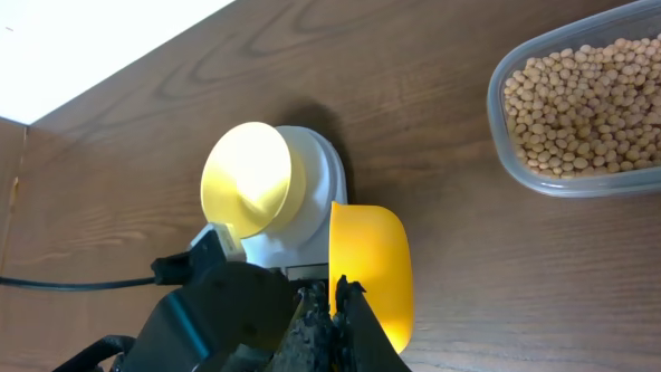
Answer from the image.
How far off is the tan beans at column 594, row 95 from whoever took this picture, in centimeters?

25.6

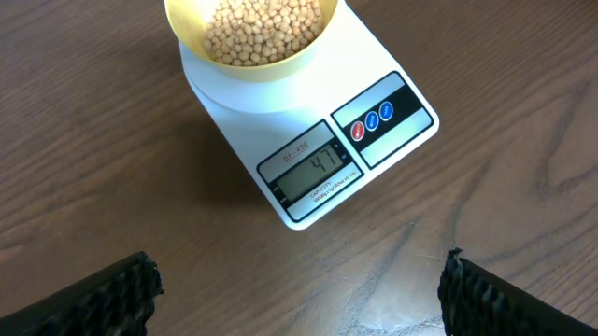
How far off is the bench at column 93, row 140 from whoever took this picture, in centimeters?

27.4

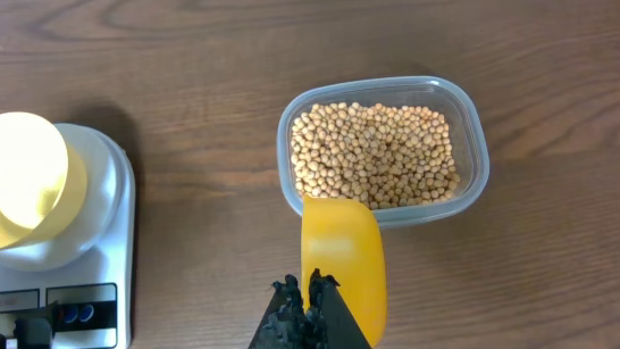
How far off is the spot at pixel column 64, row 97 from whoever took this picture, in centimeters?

40.7

